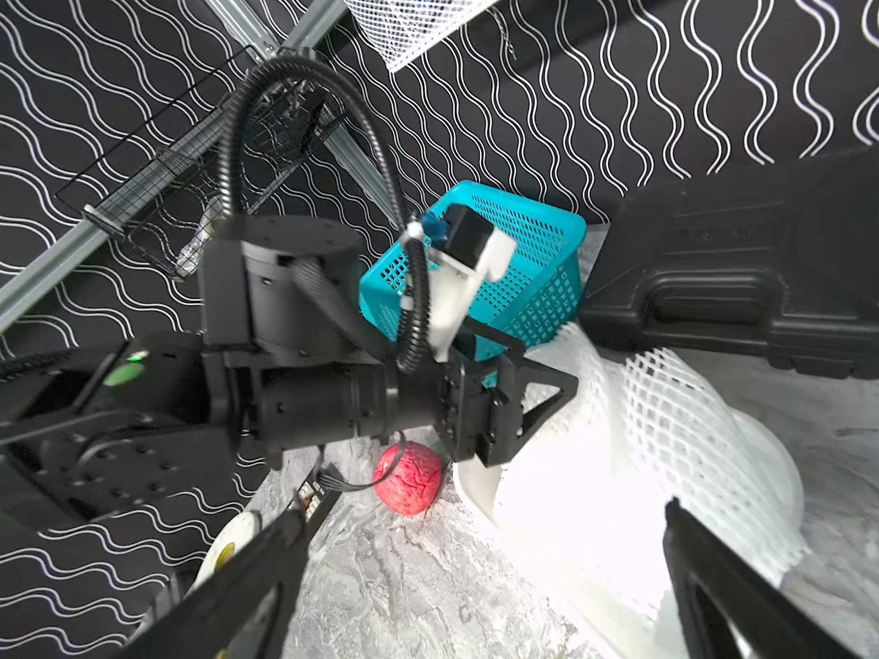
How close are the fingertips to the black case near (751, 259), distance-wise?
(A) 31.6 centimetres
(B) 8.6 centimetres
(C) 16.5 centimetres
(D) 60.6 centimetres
A
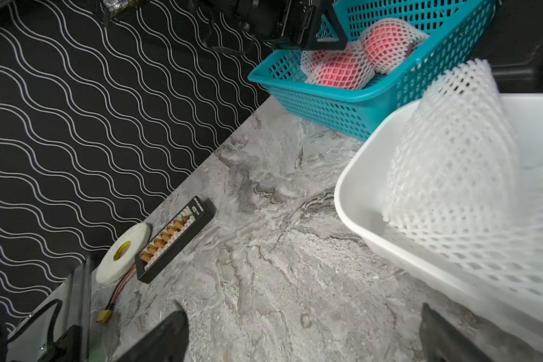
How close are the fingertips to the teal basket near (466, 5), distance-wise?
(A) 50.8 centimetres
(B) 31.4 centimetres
B
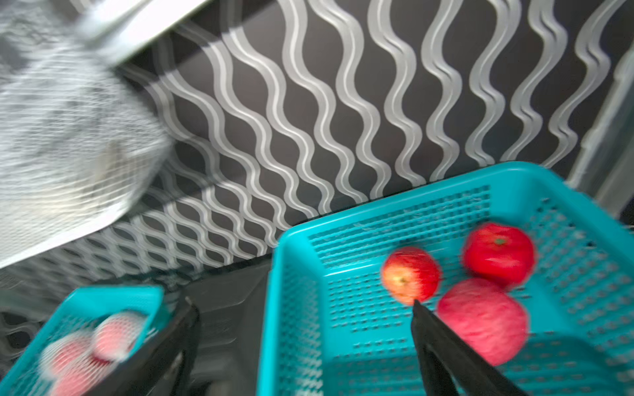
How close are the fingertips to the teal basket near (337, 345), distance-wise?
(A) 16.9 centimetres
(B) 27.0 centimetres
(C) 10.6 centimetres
B
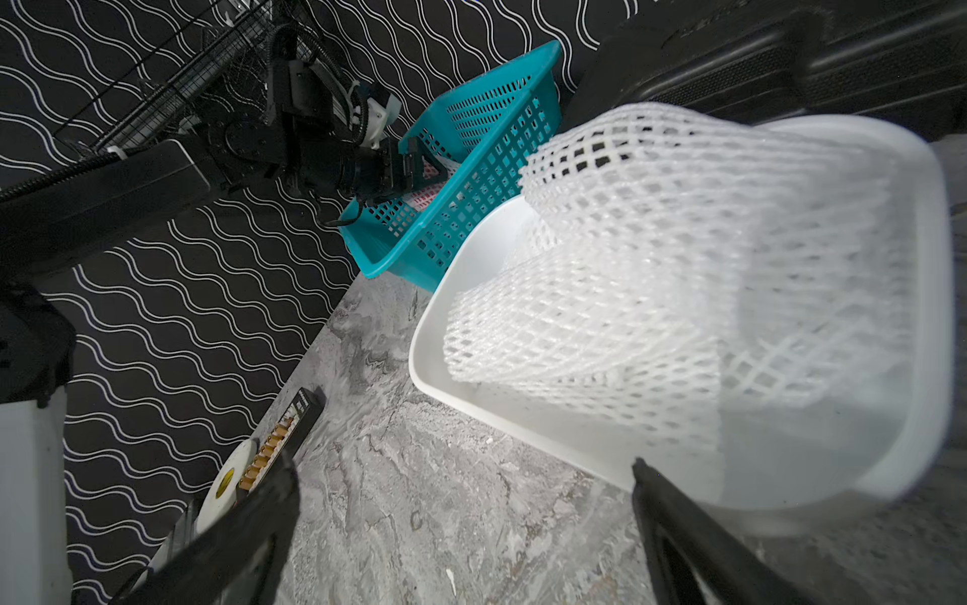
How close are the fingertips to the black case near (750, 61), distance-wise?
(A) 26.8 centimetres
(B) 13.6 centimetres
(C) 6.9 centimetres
A
